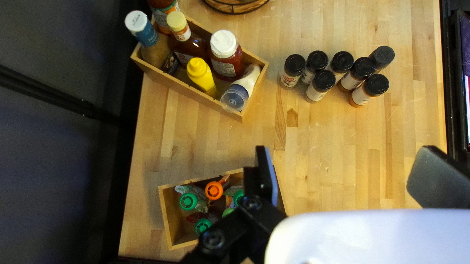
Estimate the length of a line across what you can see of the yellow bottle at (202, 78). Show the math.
Real span ≈ 4.0 cm
Opposite edges: (196, 83), (211, 71)
Apparent span = sqrt((211 - 196)^2 + (83 - 71)^2) = 19 px
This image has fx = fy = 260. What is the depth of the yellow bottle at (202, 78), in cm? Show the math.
Distance = focal length * real span / apparent span = 260 * 4.0 / 19 = 54.7 cm
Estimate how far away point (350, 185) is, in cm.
61.0
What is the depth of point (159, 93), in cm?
67.4
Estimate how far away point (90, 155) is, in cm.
72.6
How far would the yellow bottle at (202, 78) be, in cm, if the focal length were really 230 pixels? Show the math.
Distance = focal length * real span / apparent span = 230 * 4.0 / 19 = 48.4 cm
